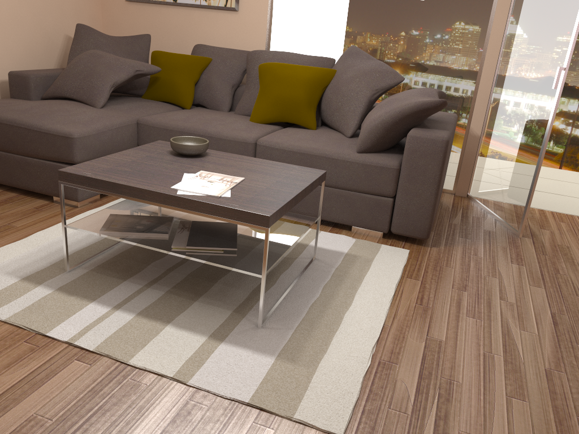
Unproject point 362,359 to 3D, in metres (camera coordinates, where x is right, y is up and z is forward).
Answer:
(0.31, -0.61, 2.14)

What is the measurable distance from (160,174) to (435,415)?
1.64 metres

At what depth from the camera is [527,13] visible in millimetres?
3788

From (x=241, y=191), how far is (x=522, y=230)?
2367 millimetres

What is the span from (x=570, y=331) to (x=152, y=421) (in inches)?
80.9

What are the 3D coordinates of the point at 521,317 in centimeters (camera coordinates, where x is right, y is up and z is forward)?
(121, -53, 261)

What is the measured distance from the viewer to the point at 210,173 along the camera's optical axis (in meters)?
2.56

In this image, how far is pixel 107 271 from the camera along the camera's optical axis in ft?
8.74

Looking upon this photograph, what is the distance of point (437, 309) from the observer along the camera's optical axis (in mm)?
2612

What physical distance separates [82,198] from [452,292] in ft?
8.16

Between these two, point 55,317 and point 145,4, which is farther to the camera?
point 145,4

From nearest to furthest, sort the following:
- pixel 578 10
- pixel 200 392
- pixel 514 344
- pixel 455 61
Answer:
pixel 200 392
pixel 514 344
pixel 578 10
pixel 455 61

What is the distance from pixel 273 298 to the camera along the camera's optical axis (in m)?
2.56

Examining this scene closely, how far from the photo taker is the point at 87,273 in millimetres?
2613

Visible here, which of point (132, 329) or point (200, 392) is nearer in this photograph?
point (200, 392)

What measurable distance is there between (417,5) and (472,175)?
1553 mm

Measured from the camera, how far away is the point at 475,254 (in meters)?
3.35

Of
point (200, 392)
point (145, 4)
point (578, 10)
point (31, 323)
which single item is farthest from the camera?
point (145, 4)

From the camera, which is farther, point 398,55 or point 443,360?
point 398,55

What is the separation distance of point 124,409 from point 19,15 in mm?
3995

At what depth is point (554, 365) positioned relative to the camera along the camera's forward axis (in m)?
2.24

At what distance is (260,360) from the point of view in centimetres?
207

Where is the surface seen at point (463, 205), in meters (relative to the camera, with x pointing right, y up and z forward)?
(1.51, 0.10, 4.35)
